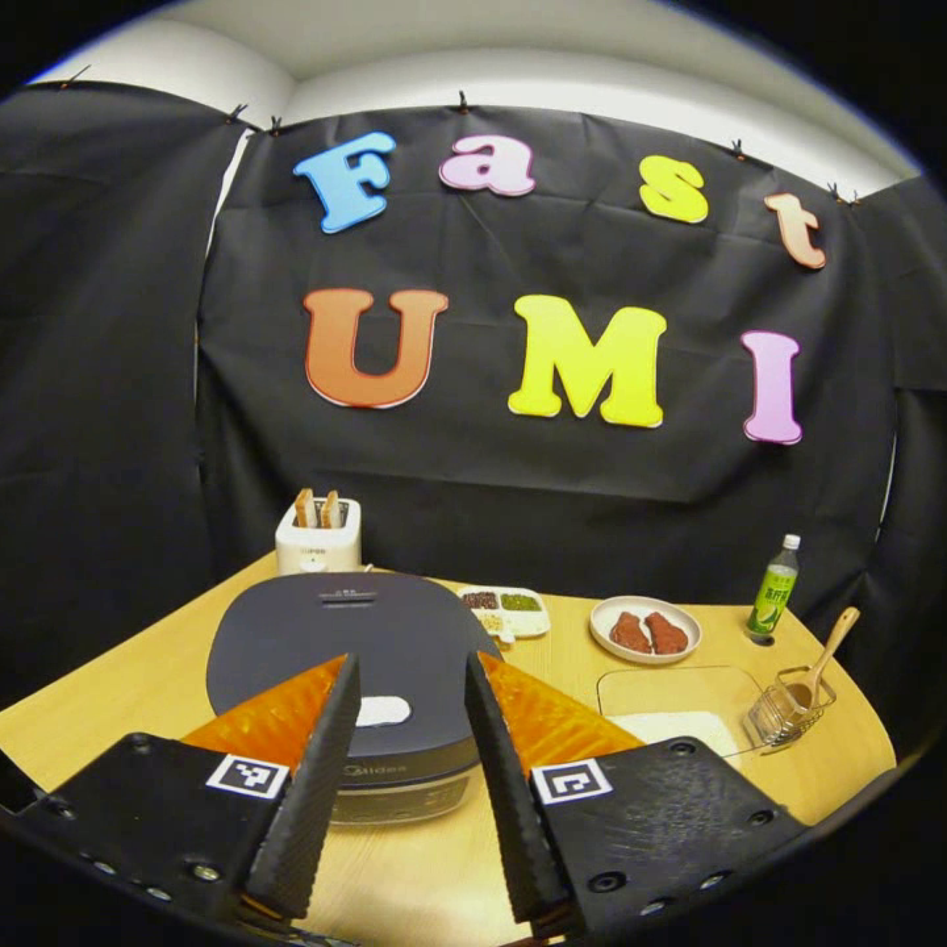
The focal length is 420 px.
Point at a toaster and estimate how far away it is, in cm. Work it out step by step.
Pixel: (316, 541)
Edge pixels: (276, 532), (359, 530)
Size in pixels = √((359 - 276)² + (532 - 530)²) = 83 px
Physical size ≈ 12.8 cm
Depth = focal length · physical size / size in pixels = 420 · 12.8 / 83 = 64.8 cm
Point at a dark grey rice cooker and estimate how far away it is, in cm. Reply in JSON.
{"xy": [364, 630], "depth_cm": 30.5}
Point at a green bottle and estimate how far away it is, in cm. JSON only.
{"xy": [776, 599], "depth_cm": 52.9}
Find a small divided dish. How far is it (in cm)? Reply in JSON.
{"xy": [505, 605], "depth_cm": 71.9}
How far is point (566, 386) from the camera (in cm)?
85.0
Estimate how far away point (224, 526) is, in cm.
94.4
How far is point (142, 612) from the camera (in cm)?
77.0
